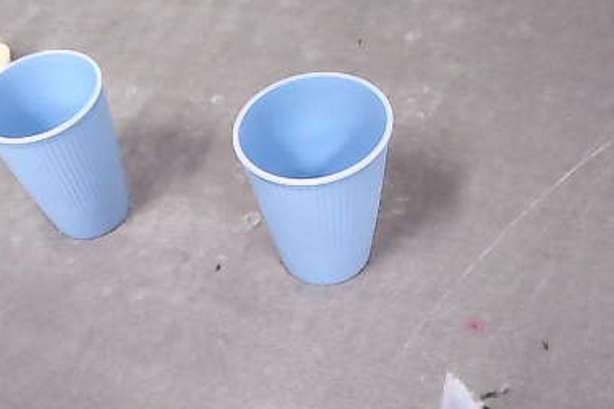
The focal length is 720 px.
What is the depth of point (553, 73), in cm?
50.0
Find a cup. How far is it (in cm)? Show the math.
Position in the image: (312, 132)
Edges: (289, 269), (321, 72)
Span in the image = √((321 - 289)² + (269 - 72)²) = 200 px
Physical span ≈ 11.6 cm
Depth = focal length · physical span / span in the image = 720 · 11.6 / 200 = 41.8 cm
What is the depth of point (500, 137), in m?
0.48
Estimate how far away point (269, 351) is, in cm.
42.3
